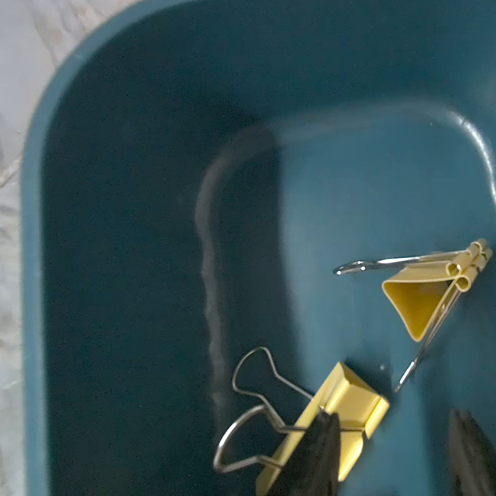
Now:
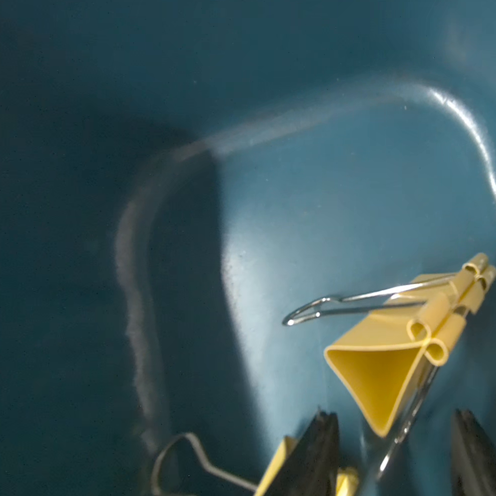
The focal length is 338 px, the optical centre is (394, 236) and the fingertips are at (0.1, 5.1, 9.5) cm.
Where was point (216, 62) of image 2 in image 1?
[301, 73]
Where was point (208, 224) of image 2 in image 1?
[269, 192]
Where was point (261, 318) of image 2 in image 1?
[308, 271]
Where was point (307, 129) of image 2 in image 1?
[354, 130]
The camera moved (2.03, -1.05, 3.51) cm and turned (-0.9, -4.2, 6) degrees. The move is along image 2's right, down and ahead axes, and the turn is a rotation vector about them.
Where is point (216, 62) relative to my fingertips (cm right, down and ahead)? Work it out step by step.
Same point in image 1: (301, 73)
Lens distortion: small
Corrected for the turn = (301, 73) rotated by (0.9, 4.2, -6) degrees = (310, 79)
Disparity in x = 310 − 216 = 94 px
Pixels from centre = 310 − 394 = -84 px
Depth = (focal length × move right − pixels from centre × move ahead) ÷ disparity = (338 × 2.03 − (-84) × 3.51) ÷ 94 = (686.14 − (-294.84)) ÷ 94 = 980.98 ÷ 94 = 10.4 cm
Right of the camera ≈ -5.5 cm
Down from the camera ≈ -5.0 cm
From the fingertips = (right, down, depth) − fingertips = (-5.5, -5.0, 10.4) − (0.1, 5.1, 9.5) = (-5.6, -10.1, 0.9) cm
Between the fingers? no
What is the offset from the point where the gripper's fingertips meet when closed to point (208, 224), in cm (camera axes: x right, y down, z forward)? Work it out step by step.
Same point in image 1: (269, 192)
Lens distortion: small
Corrected for the turn = (269, 192) rotated by (0.9, 4.2, -6) degrees = (292, 199)
Disparity in x = 292 − 208 = 84 px
Pixels from centre = 292 − 394 = -102 px
Depth = (focal length × move right − pixels from centre × move ahead) ÷ disparity = (338 × 2.03 − (-102) × 3.51) ÷ 84 = (686.14 − (-358.02)) ÷ 84 = 1044.16 ÷ 84 = 12.4 cm
Right of the camera = (x − centre x) × depth ÷ focal length = (208 − 394) × 12.4 ÷ 338 = -6.8 cm
Down from the camera = (y − centre y) × depth ÷ focal length = (224 − 236) × 12.4 ÷ 338 = -0.4 cm
From the fingertips = (right, down, depth) − fingertips = (-6.8, -0.4, 12.4) − (0.1, 5.1, 9.5) = (-6.9, -5.5, 2.9) cm
Between the fingers? no
